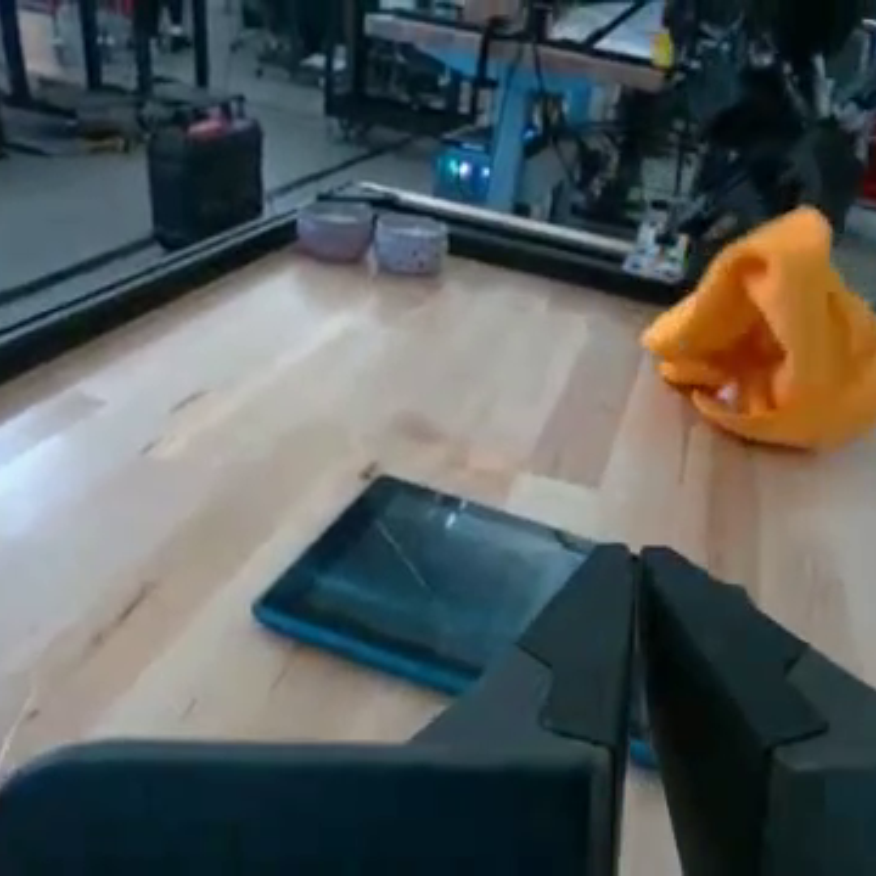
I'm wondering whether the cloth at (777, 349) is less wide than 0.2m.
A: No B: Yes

B

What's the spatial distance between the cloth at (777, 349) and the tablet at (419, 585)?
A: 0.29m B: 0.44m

A

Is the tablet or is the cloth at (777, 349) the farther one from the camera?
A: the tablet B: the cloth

B

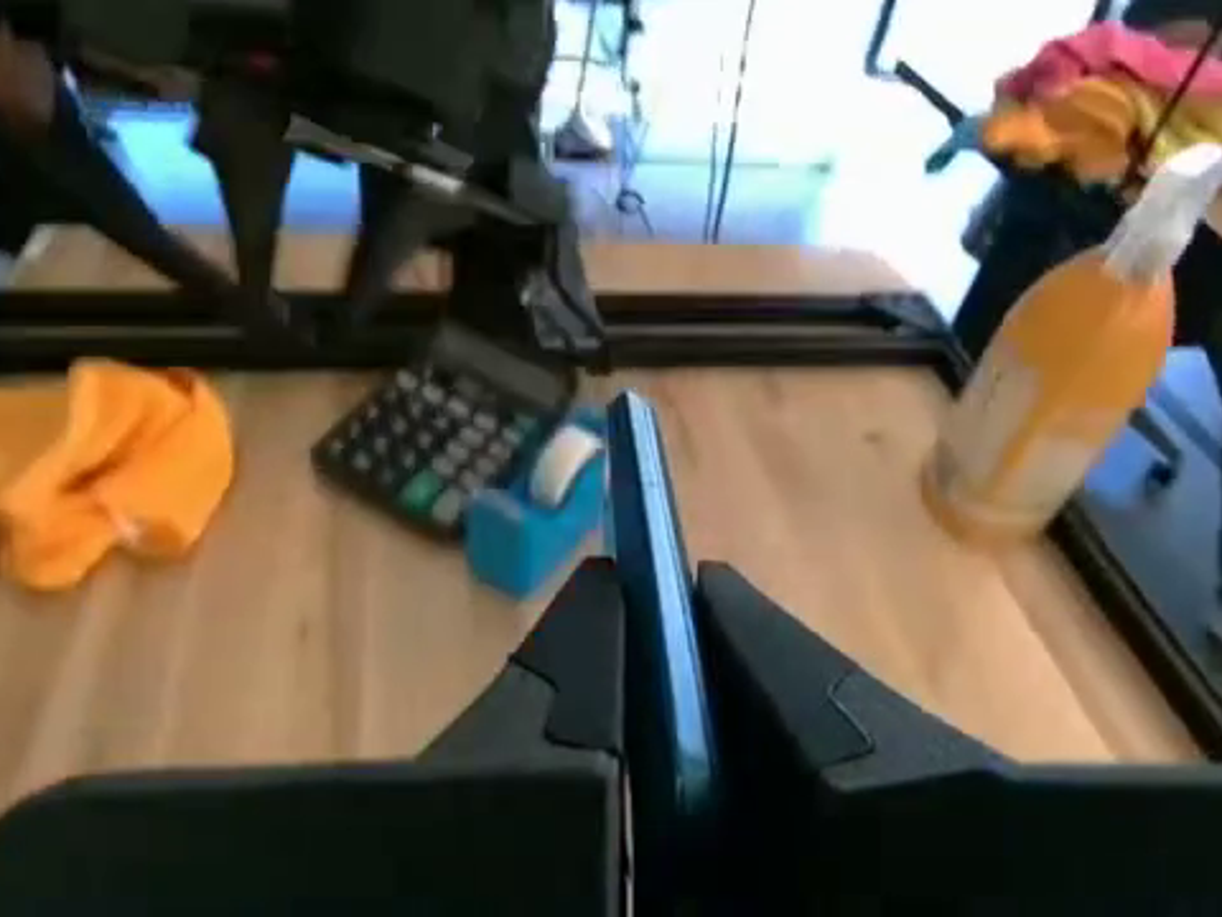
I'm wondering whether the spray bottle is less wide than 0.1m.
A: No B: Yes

B

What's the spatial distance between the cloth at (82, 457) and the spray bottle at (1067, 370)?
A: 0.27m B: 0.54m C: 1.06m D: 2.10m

B

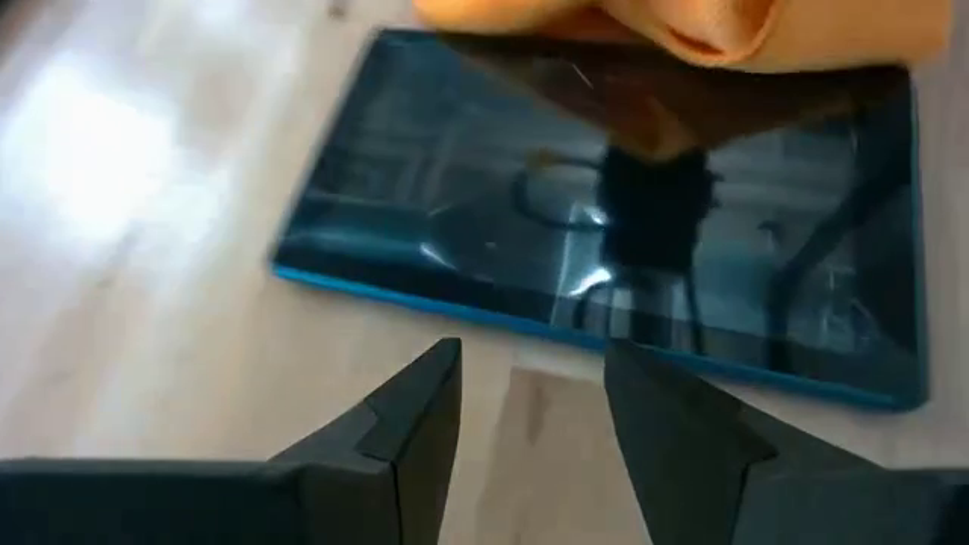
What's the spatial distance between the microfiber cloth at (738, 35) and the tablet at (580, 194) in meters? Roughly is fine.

0.07m

